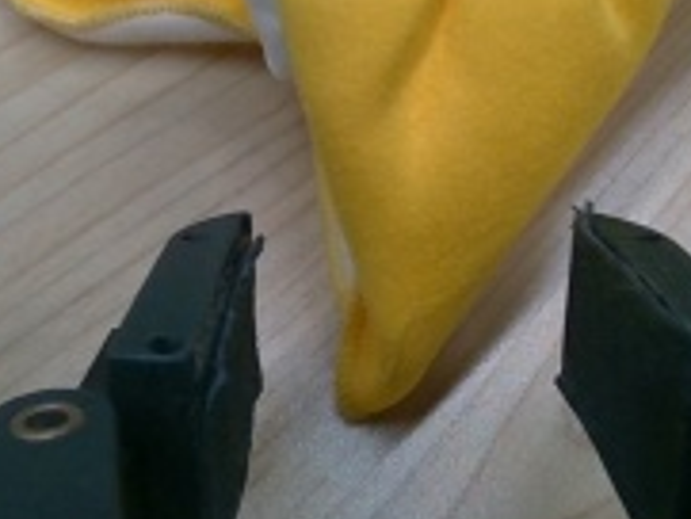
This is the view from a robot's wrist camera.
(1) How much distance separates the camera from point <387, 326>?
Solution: 4.4 in.
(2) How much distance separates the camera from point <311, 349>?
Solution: 5.2 in.
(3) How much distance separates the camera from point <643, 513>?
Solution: 3.3 in.
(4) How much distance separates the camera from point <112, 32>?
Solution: 6.1 in.
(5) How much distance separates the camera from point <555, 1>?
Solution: 3.7 in.
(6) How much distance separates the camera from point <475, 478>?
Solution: 4.8 in.
